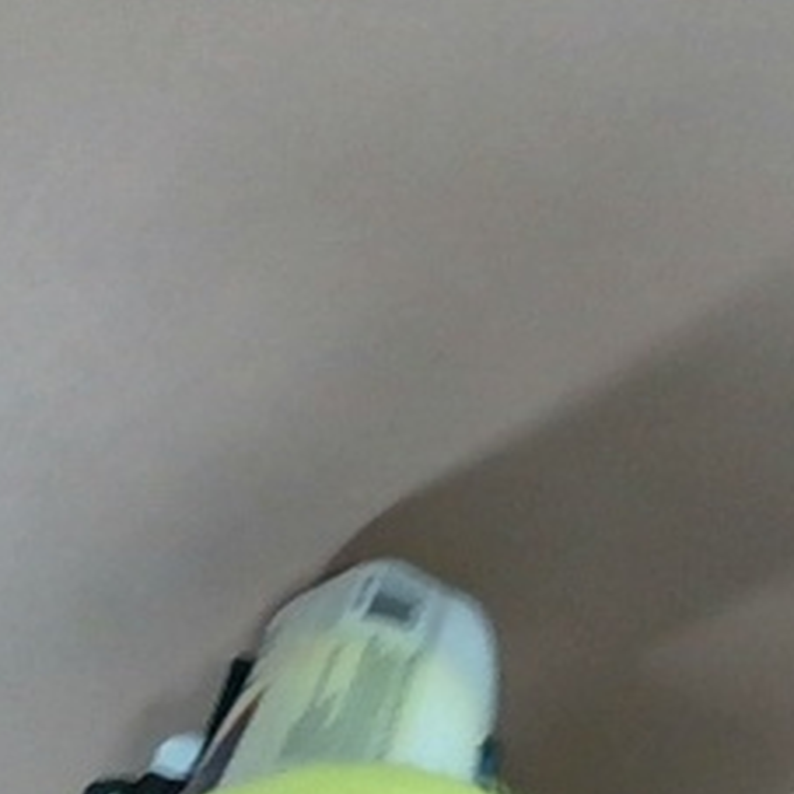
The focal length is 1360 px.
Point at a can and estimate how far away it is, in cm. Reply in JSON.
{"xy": [358, 687], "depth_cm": 35.1}
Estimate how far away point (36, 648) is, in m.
0.447
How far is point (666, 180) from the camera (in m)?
0.362
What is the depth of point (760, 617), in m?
0.414
